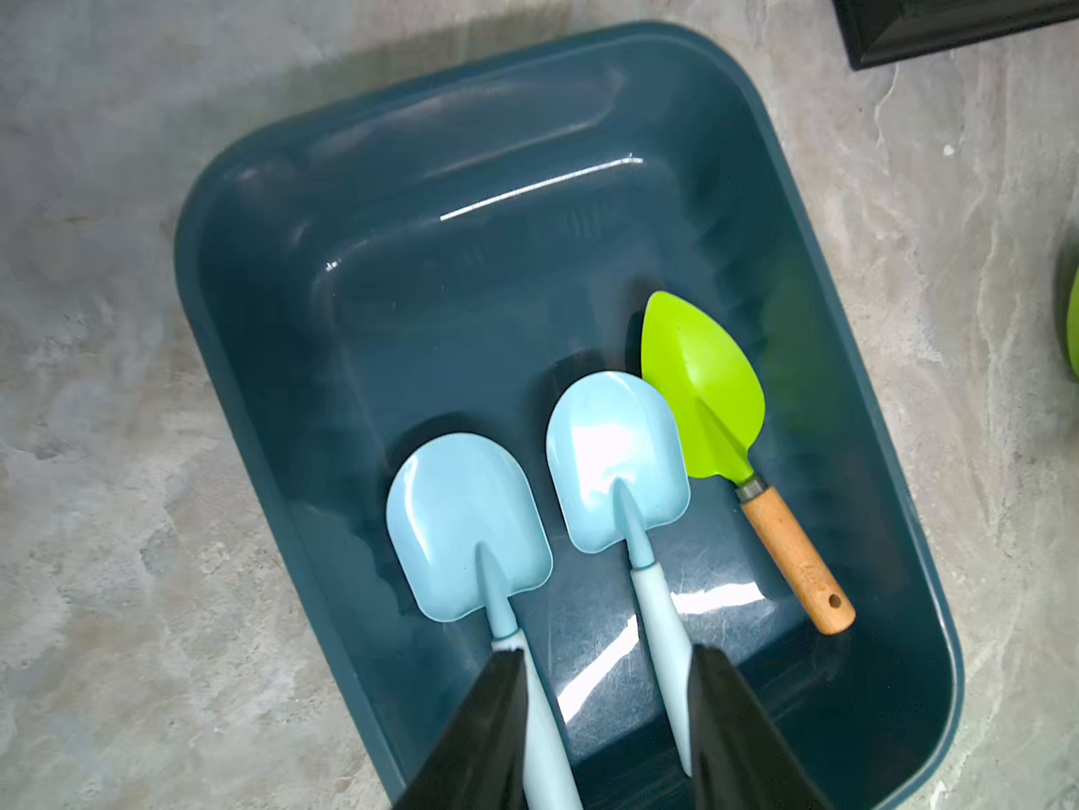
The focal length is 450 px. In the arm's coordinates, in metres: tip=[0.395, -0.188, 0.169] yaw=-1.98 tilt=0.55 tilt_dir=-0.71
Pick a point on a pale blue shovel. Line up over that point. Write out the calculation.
Pale blue shovel: pixel (466, 530)
Going straight down, the gripper lands at: (554, 525)
Gap right in the image ~ -0.046 m
Gap up in the image ~ 0.000 m
Image right, in the arm's axes = (cos(yaw), sin(yaw)) = (cos(-1.98), sin(-1.98)) = (-0.398, -0.917)
Image up, in the arm's axes = (-sin(yaw), cos(yaw)) = (0.917, -0.398)
Move = gap right * image right + gap up * image up = -0.046 * (-0.398, -0.917) + 0.000 * (0.917, -0.398) = (0.018, 0.042) m
Target = tip + move = (0.395, -0.188) + (0.018, 0.042) = (0.413, -0.146) m
Length of the move = sqrt(0.018**2 + 0.042**2) = 0.046 m
Lined up to begin with (within 0.02 m)? 0.046 >= 0.02, so no
